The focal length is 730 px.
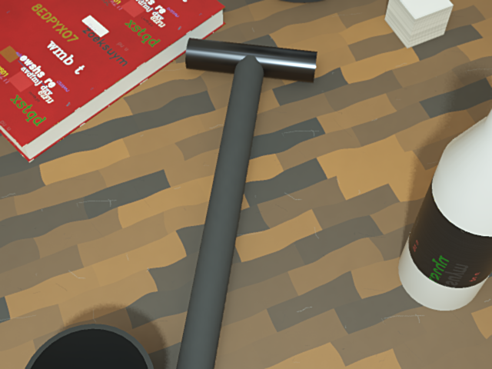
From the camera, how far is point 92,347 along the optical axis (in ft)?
1.429

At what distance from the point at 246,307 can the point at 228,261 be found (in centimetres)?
3.5

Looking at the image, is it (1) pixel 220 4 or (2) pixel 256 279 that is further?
(1) pixel 220 4

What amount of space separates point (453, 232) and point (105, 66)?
0.325 metres

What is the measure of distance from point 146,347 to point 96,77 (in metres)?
0.232

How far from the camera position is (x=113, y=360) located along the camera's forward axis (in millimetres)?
449

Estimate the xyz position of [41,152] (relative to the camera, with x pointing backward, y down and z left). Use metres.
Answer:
(-0.595, -0.026, 0.166)

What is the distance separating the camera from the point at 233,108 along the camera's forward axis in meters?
0.590

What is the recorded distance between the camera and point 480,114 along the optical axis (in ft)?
2.021

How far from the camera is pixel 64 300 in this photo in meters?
0.529

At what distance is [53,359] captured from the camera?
1.392 feet

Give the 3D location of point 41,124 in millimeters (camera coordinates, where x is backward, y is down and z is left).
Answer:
(-583, -47, 163)

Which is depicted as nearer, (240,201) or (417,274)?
(417,274)

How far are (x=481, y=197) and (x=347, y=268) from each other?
6.27 inches

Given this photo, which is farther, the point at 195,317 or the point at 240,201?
the point at 240,201

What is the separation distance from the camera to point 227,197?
545 millimetres

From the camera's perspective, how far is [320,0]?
0.679m
